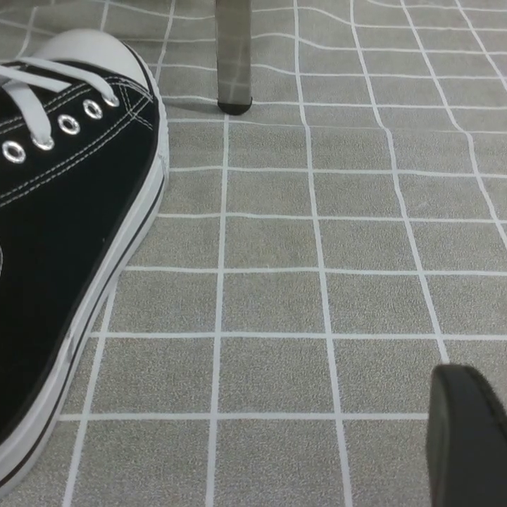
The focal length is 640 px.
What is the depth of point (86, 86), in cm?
28.1
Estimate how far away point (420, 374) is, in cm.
27.1
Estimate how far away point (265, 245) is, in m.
0.33
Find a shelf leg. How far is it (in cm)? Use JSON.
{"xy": [232, 57], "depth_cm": 41.4}
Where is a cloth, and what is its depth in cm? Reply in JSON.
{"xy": [372, 246], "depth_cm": 33.2}
